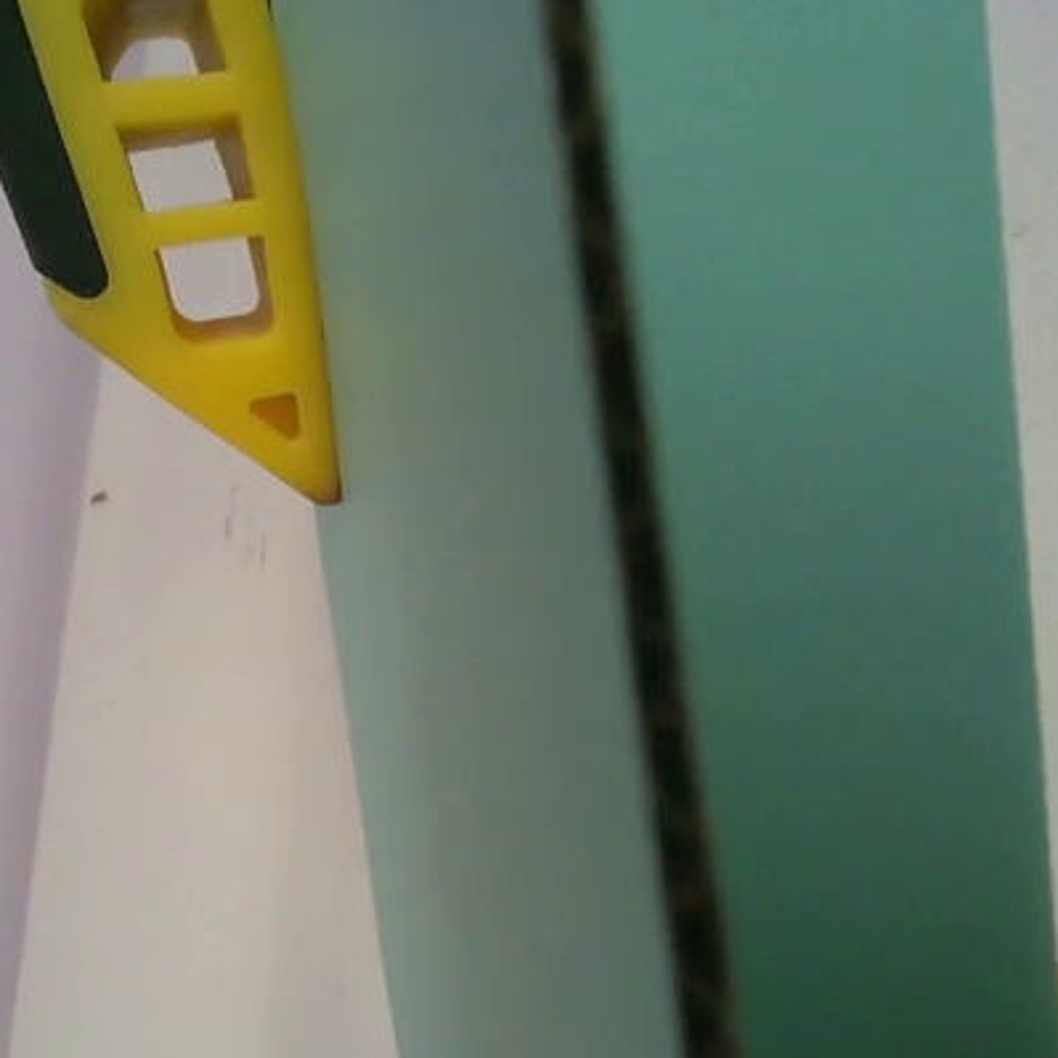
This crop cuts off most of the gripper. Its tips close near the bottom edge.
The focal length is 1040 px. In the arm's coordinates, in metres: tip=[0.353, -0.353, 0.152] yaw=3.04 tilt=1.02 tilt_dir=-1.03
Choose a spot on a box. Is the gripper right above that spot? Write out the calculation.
Box: pixel (780, 661)
Where the gripper would land: (995, 982)
Gap right in the image ~ 0.044 m (measured parallel to the ground, though from here the point appears left of the landing spot)
Gap up in the image ~ 0.021 m
Image right, in the arm's axes = (cos(yaw), sin(yaw)) = (cos(3.04), sin(3.04)) = (-0.995, 0.101)
Image up, in the arm's axes = (-sin(yaw), cos(yaw)) = (-0.101, -0.995)
Move = gap right * image right + gap up * image up = 0.044 * (-0.995, 0.101) + 0.021 * (-0.101, -0.995) = (-0.046, -0.016) m
New position = tip + move = (0.353, -0.353) + (-0.046, -0.016) = (0.307, -0.369) m
Length of the move = sqrt((-0.046)**2 + (-0.016)**2) = 0.049 m
Lined up (within 0.02 m)? 0.049 >= 0.02, so no
